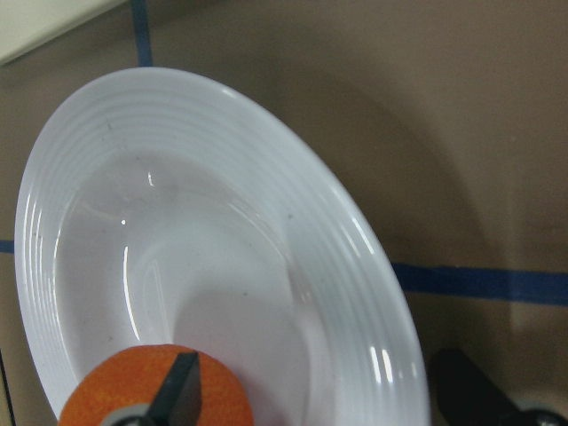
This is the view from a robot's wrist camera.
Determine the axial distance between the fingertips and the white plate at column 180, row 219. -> 2.9 cm more.
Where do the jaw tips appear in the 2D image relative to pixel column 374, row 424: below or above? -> The jaw tips appear above pixel column 374, row 424 in the 2D image.
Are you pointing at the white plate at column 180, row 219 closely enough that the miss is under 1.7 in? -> No.
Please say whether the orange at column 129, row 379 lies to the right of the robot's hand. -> No.
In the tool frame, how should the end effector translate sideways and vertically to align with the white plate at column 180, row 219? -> Move 5.9 cm left and 5.3 cm up.
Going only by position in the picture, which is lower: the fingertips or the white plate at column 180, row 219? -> In the picture, the fingertips appear lower than the white plate at column 180, row 219.
